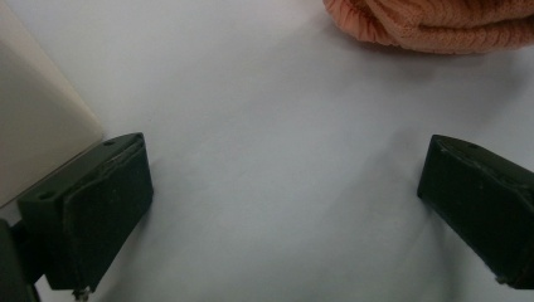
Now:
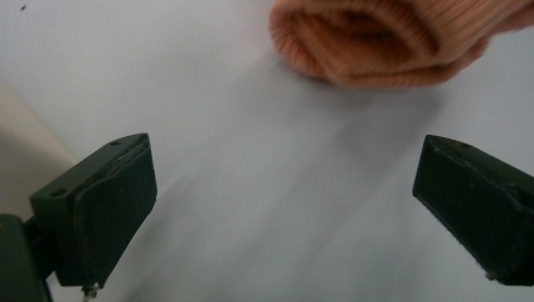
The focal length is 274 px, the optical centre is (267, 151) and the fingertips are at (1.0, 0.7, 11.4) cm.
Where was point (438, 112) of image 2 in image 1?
[518, 90]
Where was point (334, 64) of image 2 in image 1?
[401, 11]
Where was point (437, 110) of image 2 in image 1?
[517, 87]
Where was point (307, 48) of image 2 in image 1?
[364, 4]
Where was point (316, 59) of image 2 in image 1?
[375, 13]
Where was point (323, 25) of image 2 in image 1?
out of view
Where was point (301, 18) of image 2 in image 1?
out of view
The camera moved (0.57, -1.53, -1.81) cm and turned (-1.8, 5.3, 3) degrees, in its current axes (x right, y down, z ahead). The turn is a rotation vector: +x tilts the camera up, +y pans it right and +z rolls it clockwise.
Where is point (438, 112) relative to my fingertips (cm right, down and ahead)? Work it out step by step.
Match in image 1: (518, 90)
Lens distortion: small
With the camera's turn undone = (518, 90) rotated by (1.8, -5.3, -3) degrees = (473, 74)
Disparity in y = 74 - 112 = -38 px
Pixels from centre = 74 - 151 = -77 px
Depth = (focal length * move down - pixels from centre * move ahead) / disparity = (274 * (-1.53) - (-77) * (-1.81)) / (-38) = (-419.22 - 139.37) / (-38) = -558.59 / (-38) = 14.7 cm
Right of the camera = (x - centre x) * depth / focal length = (438 - 267) * 14.7 / 274 = 9.2 cm
Down from the camera = (y - centre y) * depth / focal length = (112 - 151) * 14.7 / 274 = -2.1 cm
From the fingertips = (right, down, depth) - fingertips = (9.2, -2.1, 14.7) - (1.0, 0.7, 11.4) = (8.2, -2.8, 3.3) cm
Would closing now pinch that exact spot? no
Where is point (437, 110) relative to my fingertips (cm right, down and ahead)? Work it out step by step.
Match in image 1: (517, 87)
Lens distortion: small
With the camera's turn undone = (517, 87) rotated by (1.8, -5.3, -3) degrees = (472, 71)
Disparity in y = 71 - 110 = -39 px
Pixels from centre = 71 - 151 = -80 px
Depth = (focal length * move down - pixels from centre * move ahead) / disparity = (274 * (-1.53) - (-80) * (-1.81)) / (-39) = (-419.22 - 144.8) / (-39) = -564.02 / (-39) = 14.5 cm
Right of the camera = (x - centre x) * depth / focal length = (437 - 267) * 14.5 / 274 = 9.0 cm
Down from the camera = (y - centre y) * depth / focal length = (110 - 151) * 14.5 / 274 = -2.2 cm
From the fingertips = (right, down, depth) - fingertips = (9.0, -2.2, 14.5) - (1.0, 0.7, 11.4) = (8.0, -2.9, 3.1) cm
Would closing now pinch that exact spot? no
